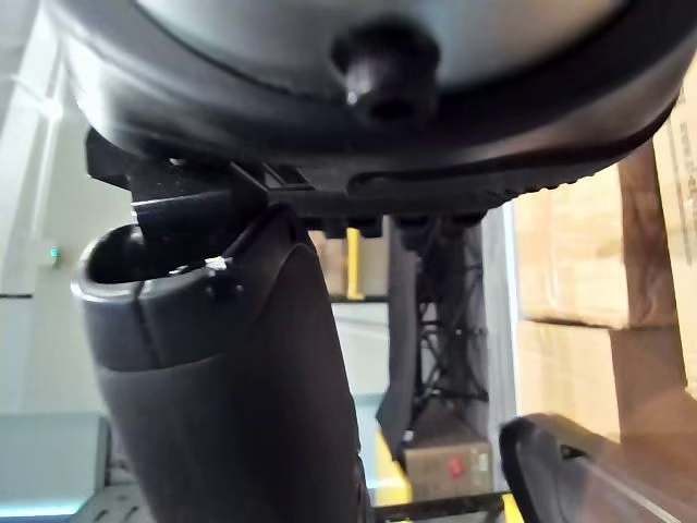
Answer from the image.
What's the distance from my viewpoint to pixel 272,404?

2.4 in

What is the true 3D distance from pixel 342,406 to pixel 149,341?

1.8 in

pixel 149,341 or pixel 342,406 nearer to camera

pixel 149,341

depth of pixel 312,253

3.1 in

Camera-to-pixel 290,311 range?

2.6 in

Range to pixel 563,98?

1.9 in

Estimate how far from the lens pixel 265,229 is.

2.4 in

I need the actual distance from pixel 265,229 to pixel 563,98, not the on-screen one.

2.1 in

